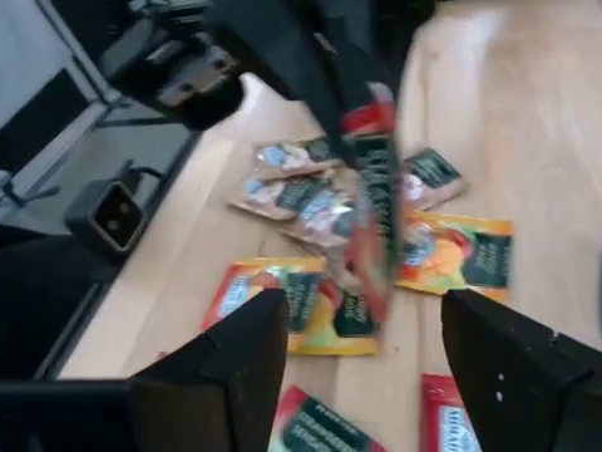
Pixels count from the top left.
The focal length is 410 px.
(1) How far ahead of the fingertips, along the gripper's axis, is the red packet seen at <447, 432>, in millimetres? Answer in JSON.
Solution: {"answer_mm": 53}
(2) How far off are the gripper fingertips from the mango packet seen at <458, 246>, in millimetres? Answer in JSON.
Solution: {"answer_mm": 177}
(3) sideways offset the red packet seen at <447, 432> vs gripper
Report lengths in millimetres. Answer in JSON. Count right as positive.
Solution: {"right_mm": 46}
